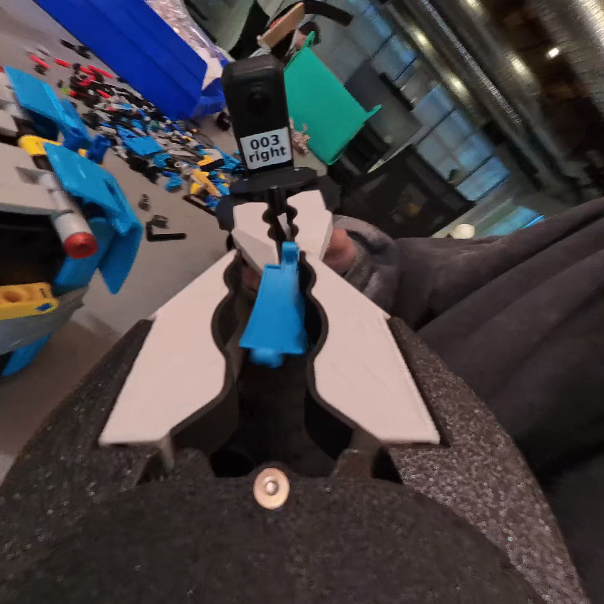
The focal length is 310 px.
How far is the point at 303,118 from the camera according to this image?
4.289ft

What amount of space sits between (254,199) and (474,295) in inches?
8.83

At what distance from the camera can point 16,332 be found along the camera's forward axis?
0.10m

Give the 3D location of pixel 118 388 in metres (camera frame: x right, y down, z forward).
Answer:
(-0.042, 0.020, 0.070)

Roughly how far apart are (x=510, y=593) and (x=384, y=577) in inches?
0.64

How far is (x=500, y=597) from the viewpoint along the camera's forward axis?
4.5 centimetres

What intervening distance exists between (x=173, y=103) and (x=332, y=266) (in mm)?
376

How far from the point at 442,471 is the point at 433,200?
1501 millimetres

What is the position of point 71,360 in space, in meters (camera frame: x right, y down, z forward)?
(-0.126, 0.031, 0.164)

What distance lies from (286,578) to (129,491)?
27 mm

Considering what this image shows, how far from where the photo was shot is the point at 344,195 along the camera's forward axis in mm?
1534

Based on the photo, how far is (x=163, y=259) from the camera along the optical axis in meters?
0.26

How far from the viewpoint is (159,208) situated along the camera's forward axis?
0.997 ft

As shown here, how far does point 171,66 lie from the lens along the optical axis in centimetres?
40.9

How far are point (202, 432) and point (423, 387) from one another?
5.1cm

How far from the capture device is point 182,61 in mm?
403

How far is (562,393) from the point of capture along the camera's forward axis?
0.21 metres

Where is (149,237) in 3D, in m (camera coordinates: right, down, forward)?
(-0.134, -0.058, 0.262)
